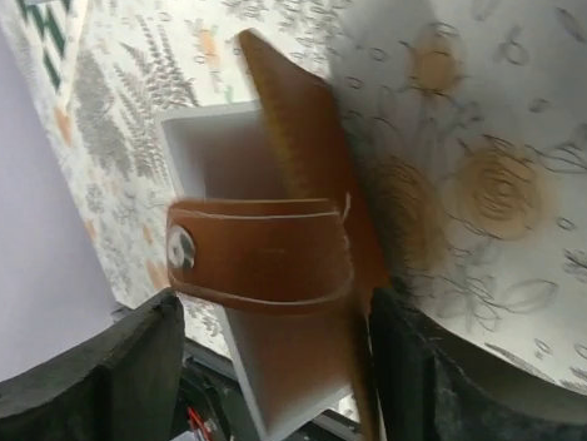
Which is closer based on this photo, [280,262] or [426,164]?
[280,262]

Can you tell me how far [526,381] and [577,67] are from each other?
0.238 feet

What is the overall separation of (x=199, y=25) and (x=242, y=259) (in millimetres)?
163

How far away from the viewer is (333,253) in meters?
0.129

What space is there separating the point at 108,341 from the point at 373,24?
118 mm

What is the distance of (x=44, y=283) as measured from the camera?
2.510ft

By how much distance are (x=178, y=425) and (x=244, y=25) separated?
439 mm

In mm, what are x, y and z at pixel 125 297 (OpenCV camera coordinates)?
(-208, 95, 663)

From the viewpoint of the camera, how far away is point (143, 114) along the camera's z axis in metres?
0.359

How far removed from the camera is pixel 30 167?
0.755 meters

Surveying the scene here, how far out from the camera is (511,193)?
0.476 ft

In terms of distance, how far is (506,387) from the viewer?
0.081m

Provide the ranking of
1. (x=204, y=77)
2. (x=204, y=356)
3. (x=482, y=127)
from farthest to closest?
(x=204, y=356)
(x=204, y=77)
(x=482, y=127)

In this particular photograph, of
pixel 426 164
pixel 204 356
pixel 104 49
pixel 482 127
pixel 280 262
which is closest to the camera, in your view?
pixel 280 262

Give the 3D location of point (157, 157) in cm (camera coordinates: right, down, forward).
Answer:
(-9.3, -4.3, 36.8)

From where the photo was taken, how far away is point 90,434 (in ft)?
0.261

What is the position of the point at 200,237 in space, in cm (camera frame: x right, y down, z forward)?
(-2.2, 0.4, 12.7)

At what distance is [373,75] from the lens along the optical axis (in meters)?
0.171

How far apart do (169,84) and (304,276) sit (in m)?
0.212

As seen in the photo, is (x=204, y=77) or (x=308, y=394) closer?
(x=308, y=394)

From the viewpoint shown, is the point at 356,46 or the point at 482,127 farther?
the point at 356,46

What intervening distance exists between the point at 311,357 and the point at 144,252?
0.379 meters

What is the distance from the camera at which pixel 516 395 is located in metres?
0.077
